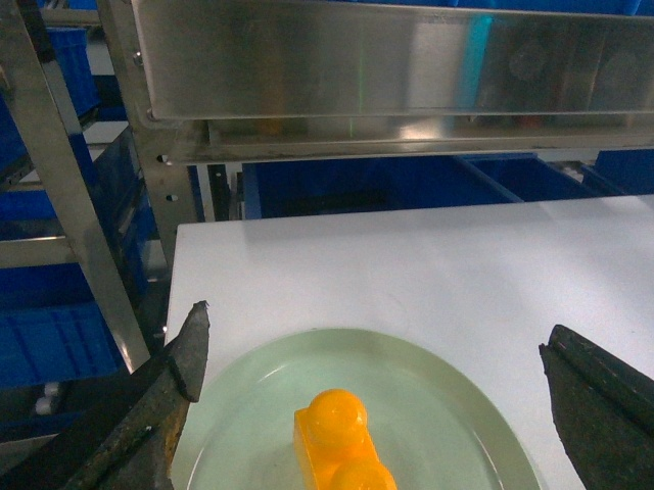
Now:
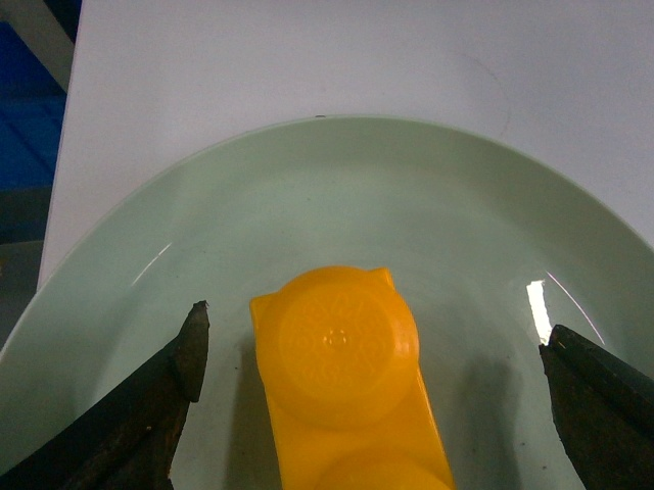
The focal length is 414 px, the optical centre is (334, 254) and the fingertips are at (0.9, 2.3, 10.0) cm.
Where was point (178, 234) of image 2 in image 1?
[241, 392]
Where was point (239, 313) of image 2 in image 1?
[275, 433]
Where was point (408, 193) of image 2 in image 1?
[361, 366]
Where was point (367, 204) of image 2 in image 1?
[340, 372]
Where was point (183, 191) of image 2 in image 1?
[246, 368]
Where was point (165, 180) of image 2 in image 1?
[240, 361]
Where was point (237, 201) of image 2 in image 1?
[272, 373]
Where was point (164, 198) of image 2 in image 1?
[237, 372]
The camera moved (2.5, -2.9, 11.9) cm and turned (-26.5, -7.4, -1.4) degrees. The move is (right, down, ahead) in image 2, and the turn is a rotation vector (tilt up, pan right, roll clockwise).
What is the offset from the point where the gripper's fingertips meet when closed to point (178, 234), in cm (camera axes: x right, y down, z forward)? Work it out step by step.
In image 1: (241, 392)
Lens distortion: small
Without the rotation = (241, 392) rotated by (26.5, 7.4, 1.4) degrees = (299, 193)
Disparity in x = 299 - 178 = 121 px
Pixels from centre = 299 - 334 = -35 px
Depth = (focal length * move right - pixels from centre * move ahead) / disparity = (414 * 2.5 - (-35) * 11.9) / 121 = (1035 - (-416.5)) / 121 = 1451.5 / 121 = 12.0 cm
Right of the camera = (x - centre x) * depth / focal length = (178 - 334) * 12.0 / 414 = -4.5 cm
Down from the camera = (y - centre y) * depth / focal length = (234 - 254) * 12.0 / 414 = -0.6 cm
Offset = (right, down, depth) - fingertips = (-4.5, -0.6, 12.0) - (0.9, 2.3, 10.0) = (-5.4, -2.9, 2.0) cm
Would closing now pinch that exact spot? no
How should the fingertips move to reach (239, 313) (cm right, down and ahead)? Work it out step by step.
In image 1: (275, 433)
Lens distortion: small
Without the rotation = (275, 433) rotated by (26.5, 7.4, 1.4) degrees = (331, 230)
Disparity in x = 331 - 239 = 92 px
Pixels from centre = 331 - 334 = -3 px
Depth = (focal length * move right - pixels from centre * move ahead) / disparity = (414 * 2.5 - (-3) * 11.9) / 92 = (1035 - (-35.7)) / 92 = 1070.7 / 92 = 11.6 cm
Right of the camera = (x - centre x) * depth / focal length = (239 - 334) * 11.6 / 414 = -2.7 cm
Down from the camera = (y - centre y) * depth / focal length = (313 - 254) * 11.6 / 414 = 1.7 cm
Offset = (right, down, depth) - fingertips = (-2.7, 1.7, 11.6) - (0.9, 2.3, 10.0) = (-3.6, -0.6, 1.6) cm
Would closing now pinch that exact spot? no
